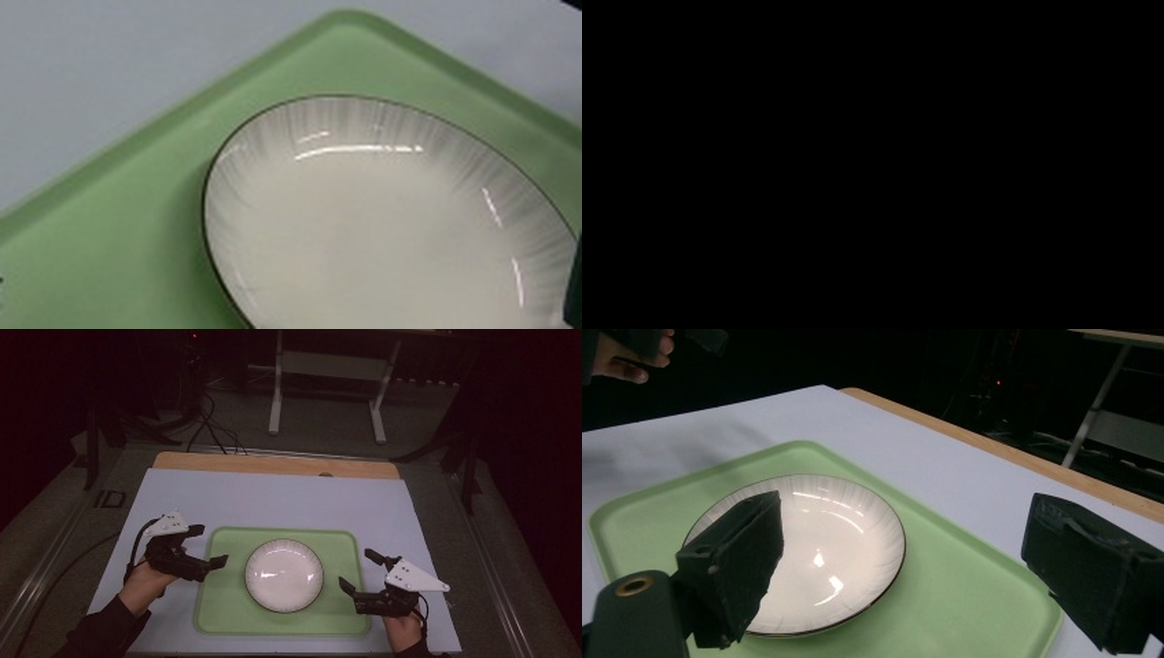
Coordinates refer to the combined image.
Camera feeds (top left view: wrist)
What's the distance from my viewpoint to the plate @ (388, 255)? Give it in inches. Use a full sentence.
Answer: In camera coordinates, the plate @ (388, 255) has a depth of 11.7 in.
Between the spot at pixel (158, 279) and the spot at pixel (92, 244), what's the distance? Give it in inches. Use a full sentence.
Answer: In the real scene, the spot at pixel (158, 279) and the spot at pixel (92, 244) are separated by 1.4 in, point to point.
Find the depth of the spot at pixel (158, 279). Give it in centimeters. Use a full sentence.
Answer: Looking through the camera, the spot at pixel (158, 279) is about 25.7 cm away.
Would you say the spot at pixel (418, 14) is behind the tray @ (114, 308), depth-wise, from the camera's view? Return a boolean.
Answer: True
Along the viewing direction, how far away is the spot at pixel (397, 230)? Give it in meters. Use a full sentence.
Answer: The spot at pixel (397, 230) is at a depth of 0.308 m.
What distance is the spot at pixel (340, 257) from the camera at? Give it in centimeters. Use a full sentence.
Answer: The spot at pixel (340, 257) has a depth from the camera of 28.6 cm.
